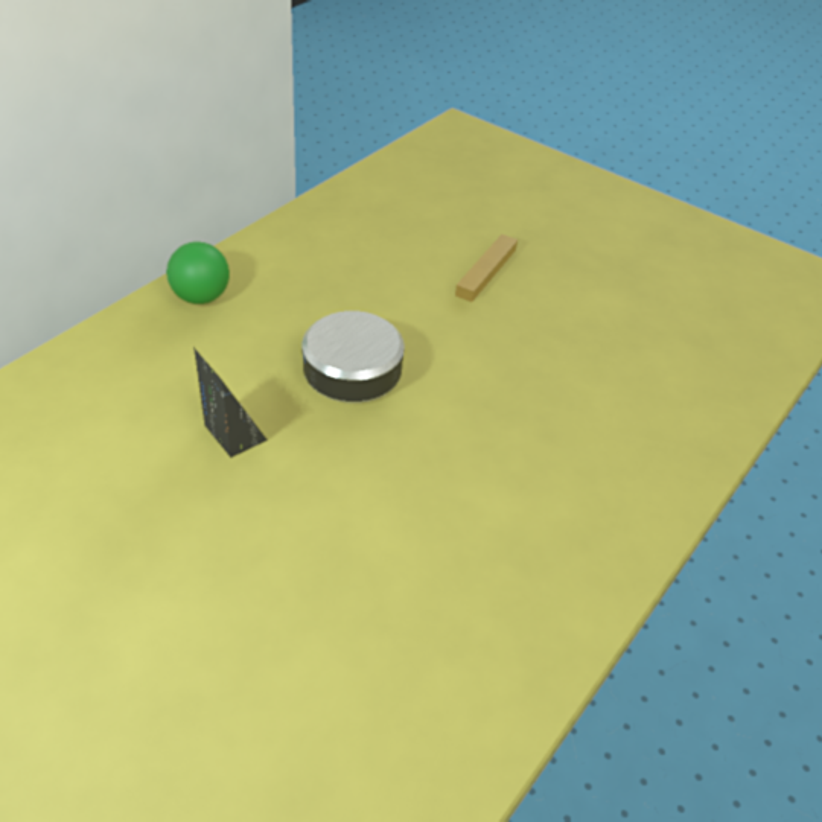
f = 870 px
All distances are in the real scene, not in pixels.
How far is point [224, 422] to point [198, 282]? 0.173 m.
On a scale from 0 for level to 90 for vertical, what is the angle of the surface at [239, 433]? 90°.
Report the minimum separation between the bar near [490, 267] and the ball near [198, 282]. 0.210 m.
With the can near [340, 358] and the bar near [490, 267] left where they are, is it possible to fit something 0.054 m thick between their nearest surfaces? Yes.
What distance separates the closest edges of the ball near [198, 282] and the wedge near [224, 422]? 0.126 m.
